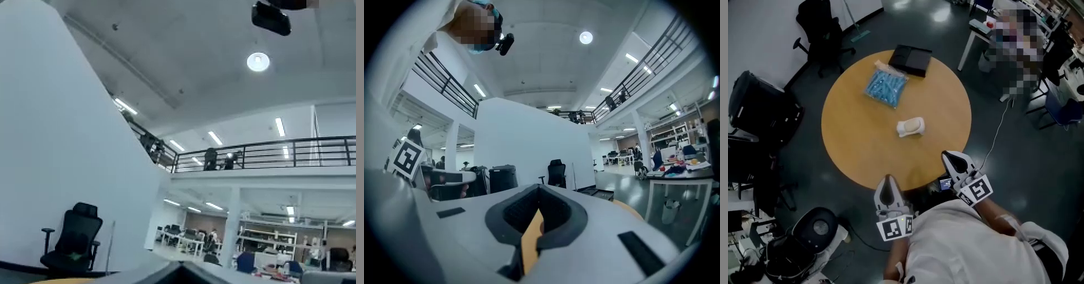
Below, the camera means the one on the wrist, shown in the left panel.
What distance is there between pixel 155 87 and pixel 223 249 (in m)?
5.240

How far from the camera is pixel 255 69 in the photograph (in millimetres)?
3172

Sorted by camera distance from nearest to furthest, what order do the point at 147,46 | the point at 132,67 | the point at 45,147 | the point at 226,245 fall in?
the point at 45,147 < the point at 226,245 < the point at 147,46 < the point at 132,67

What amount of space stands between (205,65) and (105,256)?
5.060m

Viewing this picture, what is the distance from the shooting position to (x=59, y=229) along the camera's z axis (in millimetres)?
1456

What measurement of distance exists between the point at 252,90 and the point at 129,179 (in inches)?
156.93

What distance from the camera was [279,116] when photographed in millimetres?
4736

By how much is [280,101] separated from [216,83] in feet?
6.527

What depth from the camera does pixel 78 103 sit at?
1999 mm

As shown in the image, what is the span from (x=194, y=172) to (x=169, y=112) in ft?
9.852

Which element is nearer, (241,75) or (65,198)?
(65,198)

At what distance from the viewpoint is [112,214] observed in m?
2.030

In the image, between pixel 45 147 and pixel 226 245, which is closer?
pixel 45 147

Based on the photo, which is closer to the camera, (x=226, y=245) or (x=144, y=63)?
(x=226, y=245)

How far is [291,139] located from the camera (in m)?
3.134

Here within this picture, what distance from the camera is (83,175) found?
6.140 feet

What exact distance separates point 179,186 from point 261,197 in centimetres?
231.1

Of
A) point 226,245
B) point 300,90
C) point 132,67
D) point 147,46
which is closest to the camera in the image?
point 226,245

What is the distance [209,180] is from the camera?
12.414ft

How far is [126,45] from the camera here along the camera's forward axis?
4.448 meters

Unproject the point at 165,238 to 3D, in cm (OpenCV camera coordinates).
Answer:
(-58.7, 414.1, 597.6)

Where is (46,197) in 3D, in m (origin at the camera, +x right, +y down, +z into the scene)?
(-1.518, 0.540, 1.467)

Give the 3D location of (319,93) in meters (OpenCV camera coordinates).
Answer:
(3.322, -1.372, 3.139)
